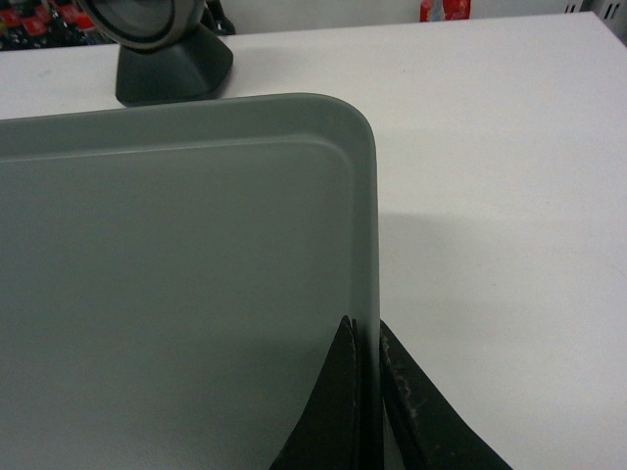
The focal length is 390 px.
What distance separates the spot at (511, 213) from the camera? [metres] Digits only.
0.236
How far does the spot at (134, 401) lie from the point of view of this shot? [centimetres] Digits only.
10.4
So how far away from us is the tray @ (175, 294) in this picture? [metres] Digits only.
0.123
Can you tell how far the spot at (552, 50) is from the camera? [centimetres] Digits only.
37.2
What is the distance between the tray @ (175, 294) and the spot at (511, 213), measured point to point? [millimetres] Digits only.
200
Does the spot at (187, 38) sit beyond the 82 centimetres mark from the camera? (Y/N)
N
